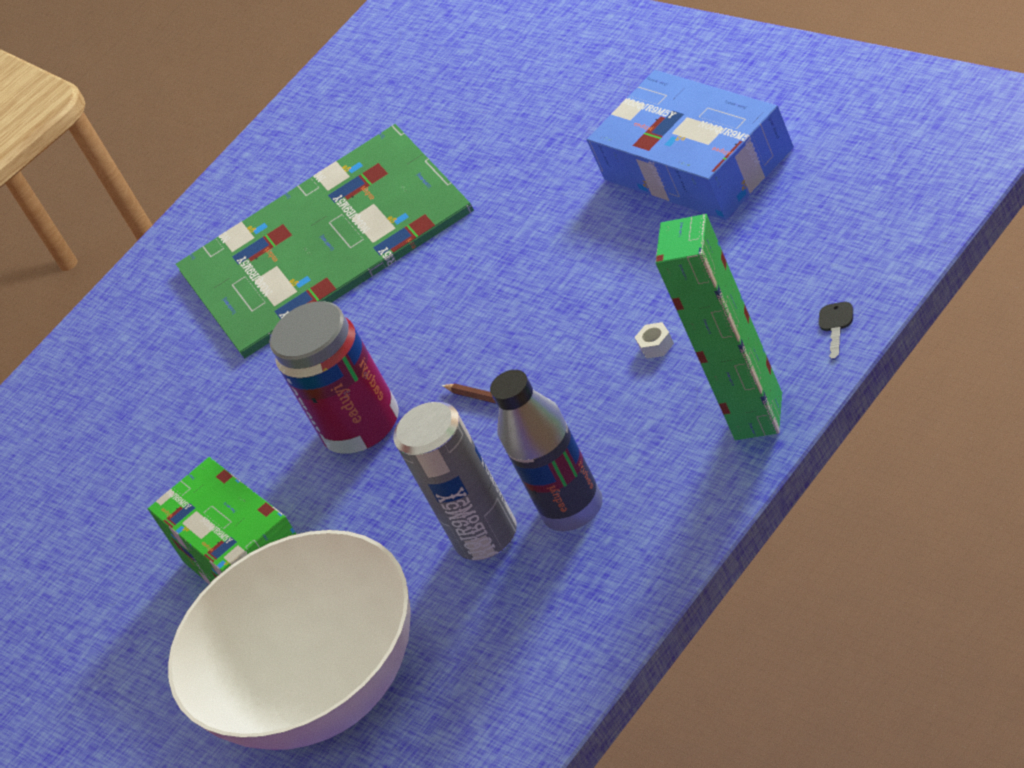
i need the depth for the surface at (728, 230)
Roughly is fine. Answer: The depth is 230 cm.
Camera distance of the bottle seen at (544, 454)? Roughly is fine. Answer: Estimated at 207 cm.
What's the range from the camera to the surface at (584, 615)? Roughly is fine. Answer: Its depth is about 206 cm.
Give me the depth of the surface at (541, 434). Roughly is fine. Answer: The surface at (541, 434) sits about 206 cm away.
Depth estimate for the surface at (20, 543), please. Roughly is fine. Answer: About 235 cm from the camera.
